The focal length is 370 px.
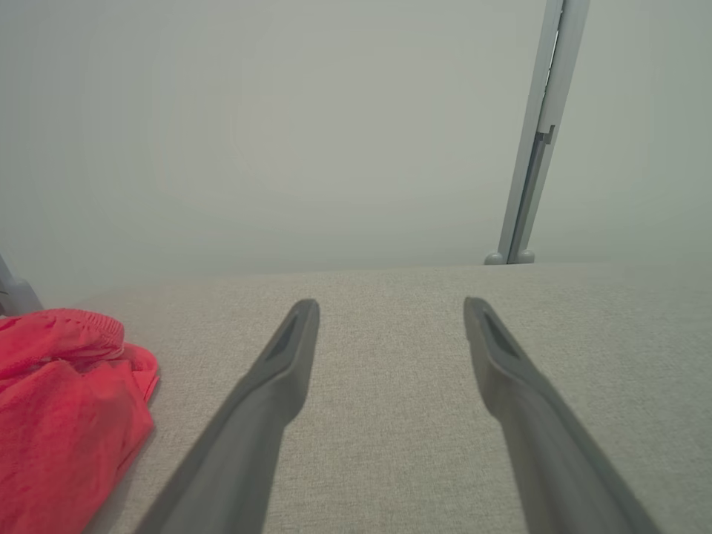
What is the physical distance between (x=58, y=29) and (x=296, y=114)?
1.109ft

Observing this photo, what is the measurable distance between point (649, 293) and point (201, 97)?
26.59 inches

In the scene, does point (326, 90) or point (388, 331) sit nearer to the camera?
point (388, 331)

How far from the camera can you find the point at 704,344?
303mm

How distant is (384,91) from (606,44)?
15.26 inches

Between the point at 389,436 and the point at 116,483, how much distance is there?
16.7 cm

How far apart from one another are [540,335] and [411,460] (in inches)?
6.86

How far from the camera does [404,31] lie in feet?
1.78

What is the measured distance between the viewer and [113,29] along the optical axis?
52.3 cm

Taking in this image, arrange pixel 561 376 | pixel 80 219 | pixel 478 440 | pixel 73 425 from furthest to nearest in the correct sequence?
pixel 80 219 → pixel 561 376 → pixel 478 440 → pixel 73 425

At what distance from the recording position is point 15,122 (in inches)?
22.62

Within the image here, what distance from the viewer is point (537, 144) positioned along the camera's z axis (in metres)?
0.65

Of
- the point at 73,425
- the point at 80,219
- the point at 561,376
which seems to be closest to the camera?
the point at 73,425

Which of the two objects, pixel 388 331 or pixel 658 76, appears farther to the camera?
pixel 658 76

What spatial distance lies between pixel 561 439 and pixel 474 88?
64.7cm

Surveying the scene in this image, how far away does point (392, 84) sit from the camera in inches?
22.86

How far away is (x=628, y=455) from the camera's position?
221 mm

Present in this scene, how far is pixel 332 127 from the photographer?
0.61 metres

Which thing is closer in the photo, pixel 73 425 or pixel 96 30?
pixel 73 425

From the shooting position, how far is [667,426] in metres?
0.24

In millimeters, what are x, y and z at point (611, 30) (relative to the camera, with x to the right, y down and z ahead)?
(425, -396, 543)

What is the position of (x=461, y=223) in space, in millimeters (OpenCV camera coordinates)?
(212, -87, 715)

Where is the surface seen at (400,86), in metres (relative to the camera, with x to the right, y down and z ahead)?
(0.073, -0.296, 0.584)
